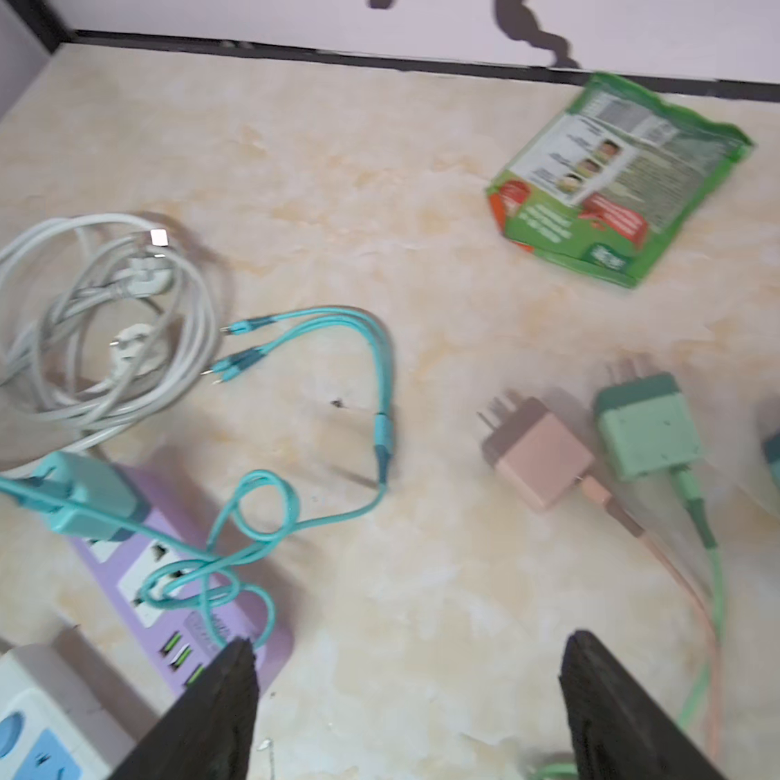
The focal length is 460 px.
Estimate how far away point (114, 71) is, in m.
0.518
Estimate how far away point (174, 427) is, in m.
0.329
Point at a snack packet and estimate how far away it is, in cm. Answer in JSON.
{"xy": [618, 180], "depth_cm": 31.6}
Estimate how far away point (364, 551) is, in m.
0.270
